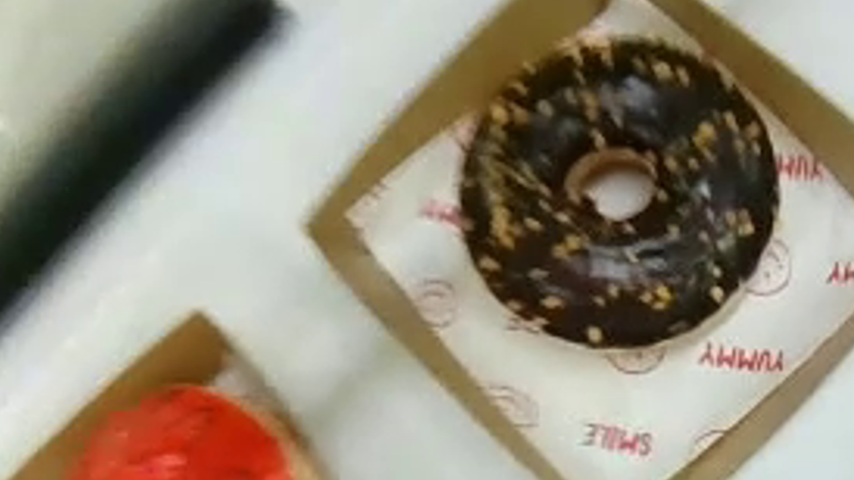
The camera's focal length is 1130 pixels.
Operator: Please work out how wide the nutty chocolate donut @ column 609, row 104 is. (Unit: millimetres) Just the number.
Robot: 90
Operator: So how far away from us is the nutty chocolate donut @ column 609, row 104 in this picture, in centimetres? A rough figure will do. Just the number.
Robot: 31
